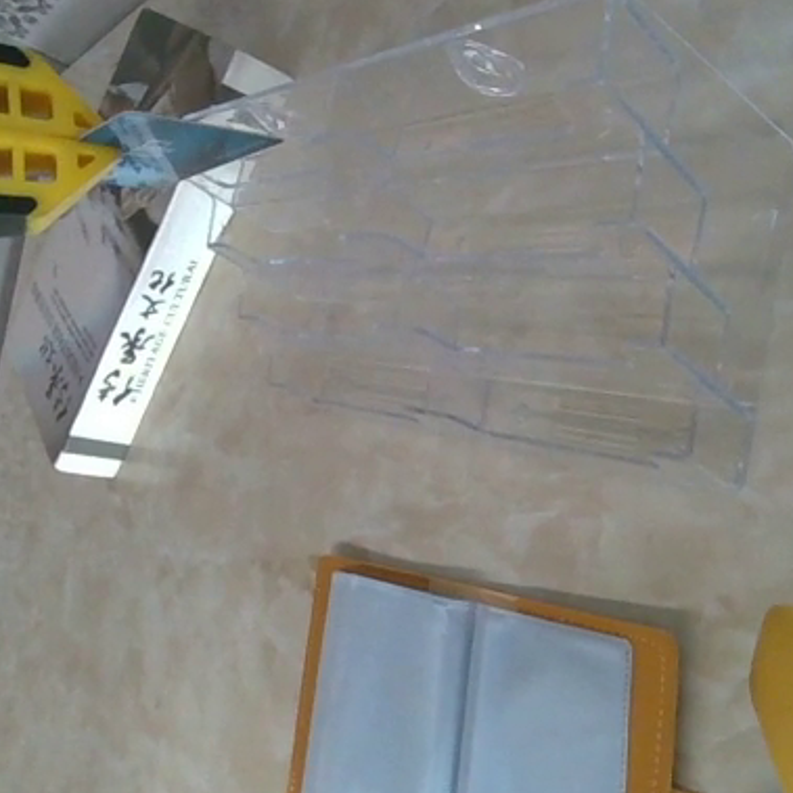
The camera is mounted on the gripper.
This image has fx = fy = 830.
With pixel rows counted downward from the top edge, which has the larger row number, the white glossy booklet at pixel (109,331) or the blue credit card at pixel (183,143)? Answer: The white glossy booklet.
Would you need to add to the blue credit card at pixel (183,143)'s x-coordinate to reach the centre's x? Answer: Yes.
